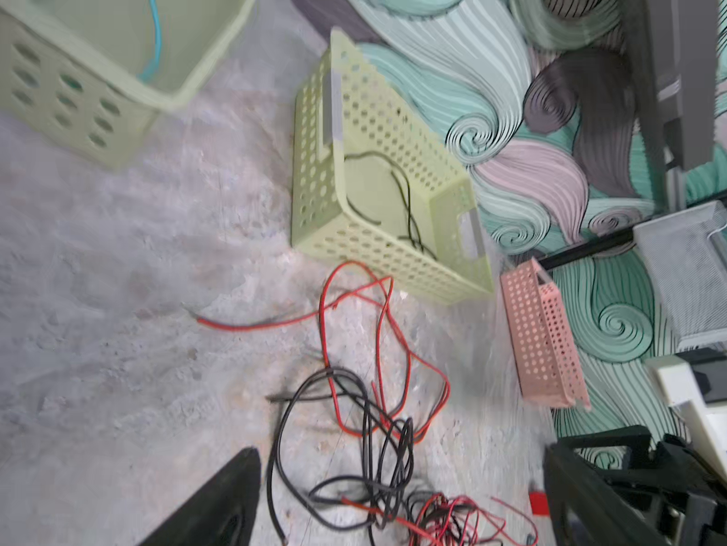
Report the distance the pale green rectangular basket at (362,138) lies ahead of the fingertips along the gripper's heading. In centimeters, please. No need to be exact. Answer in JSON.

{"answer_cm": 39}

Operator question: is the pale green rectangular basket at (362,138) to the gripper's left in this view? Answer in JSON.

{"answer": true}

